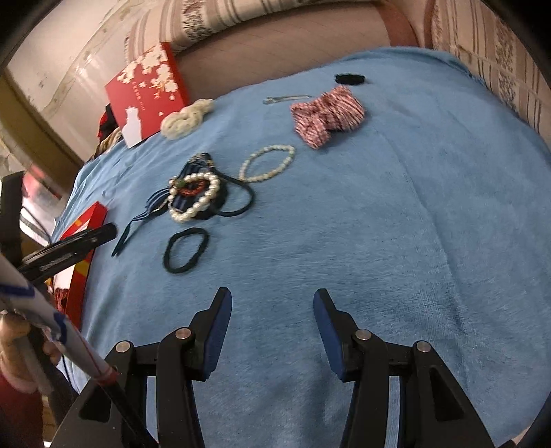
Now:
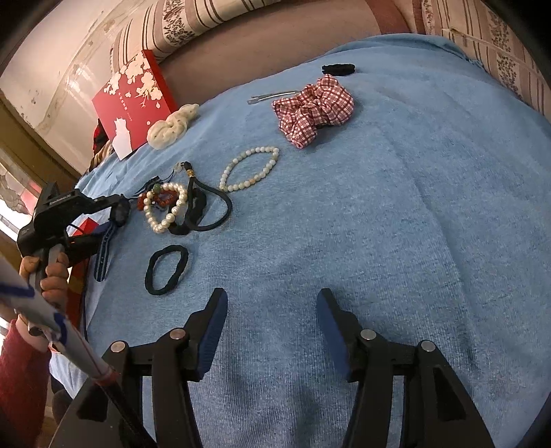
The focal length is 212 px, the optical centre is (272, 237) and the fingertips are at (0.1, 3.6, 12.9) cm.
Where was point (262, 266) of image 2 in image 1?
[281, 247]
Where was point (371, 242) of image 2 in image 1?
[375, 230]
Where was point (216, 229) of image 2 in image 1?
[238, 214]
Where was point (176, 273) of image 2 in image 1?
[196, 253]
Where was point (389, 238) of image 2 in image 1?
[390, 228]
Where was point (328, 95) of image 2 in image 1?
[342, 104]
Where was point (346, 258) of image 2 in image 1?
[354, 242]
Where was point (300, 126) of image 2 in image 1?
[317, 129]
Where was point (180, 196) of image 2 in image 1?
[212, 185]
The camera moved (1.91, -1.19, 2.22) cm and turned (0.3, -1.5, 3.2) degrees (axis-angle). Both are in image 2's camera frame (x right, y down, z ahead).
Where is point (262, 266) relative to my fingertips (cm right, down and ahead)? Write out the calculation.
Match in image 1: (281, 247)
Lens distortion: small
With the camera's turn undone = (281, 247) rotated by (-0.3, 1.5, -3.2) degrees = (287, 247)
Disparity in x = 287 - 262 = 25 px
Pixels from centre = 287 - 272 = 15 px
Depth = (focal length * move right - pixels from centre * move ahead) / disparity = (212 * 1.91 - 15 * 2.22) / 25 = (404.92 - 33.3) / 25 = 371.62 / 25 = 14.9 cm
Right of the camera = (x - centre x) * depth / focal length = (262 - 272) * 14.9 / 212 = -0.7 cm
Down from the camera = (y - centre y) * depth / focal length = (266 - 237) * 14.9 / 212 = 2.0 cm
From the fingertips = (right, down, depth) - fingertips = (-0.7, 2.0, 14.9) - (0.1, 3.6, 12.9) = (-0.8, -1.6, 2.0) cm
Between the fingers? no
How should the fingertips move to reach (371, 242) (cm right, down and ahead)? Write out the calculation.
Match in image 1: (375, 230)
Lens distortion: too large to triangulate
Depth: about 11.9 cm
Right of the camera: about 6.1 cm
Down from the camera: about 0.3 cm
From the fingertips = (right, down, depth) - fingertips = (6.1, 0.3, 11.9) - (0.1, 3.6, 12.9) = (6.0, -3.3, -1.0) cm
Between the fingers? no
